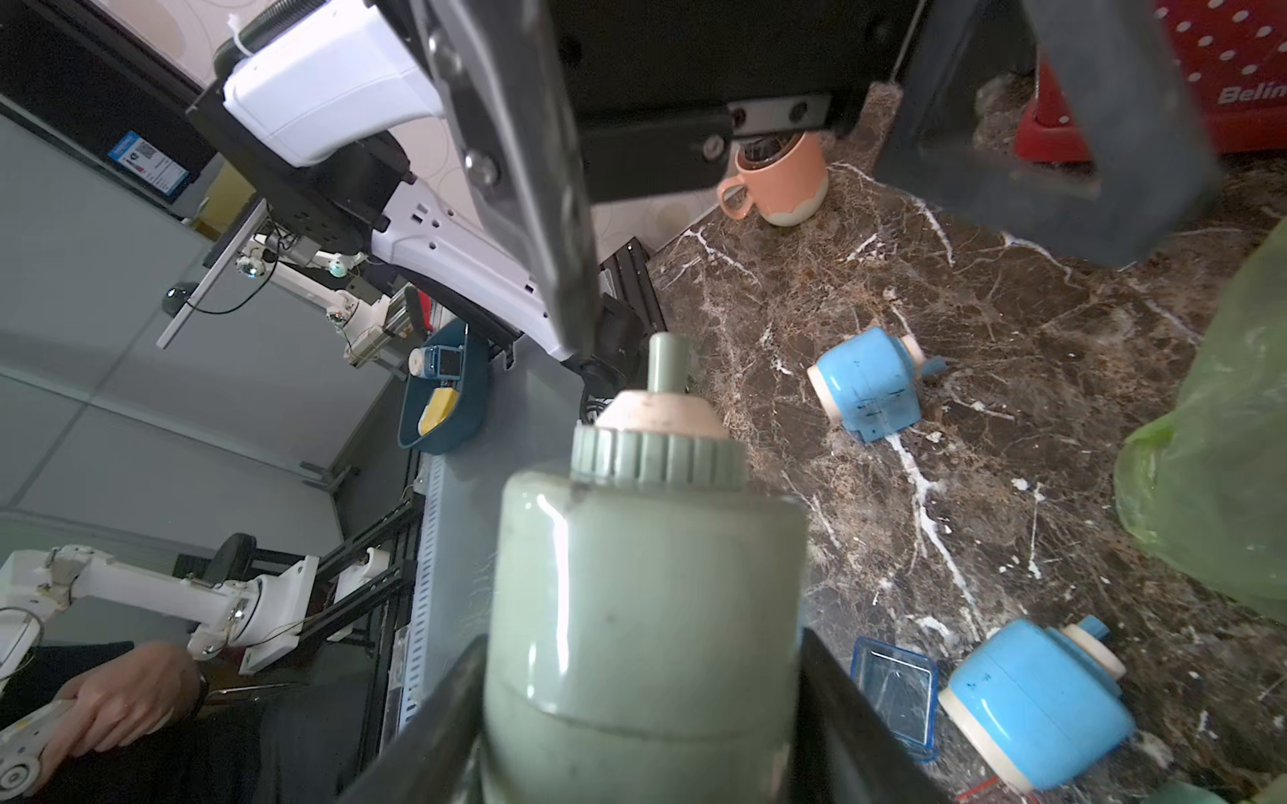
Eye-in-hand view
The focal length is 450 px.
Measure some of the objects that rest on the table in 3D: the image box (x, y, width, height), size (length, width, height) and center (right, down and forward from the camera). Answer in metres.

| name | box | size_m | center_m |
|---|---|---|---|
| blue bottle | [807, 328, 139, 115] | [0.086, 0.047, 0.086] | [0.196, -0.007, 0.372] |

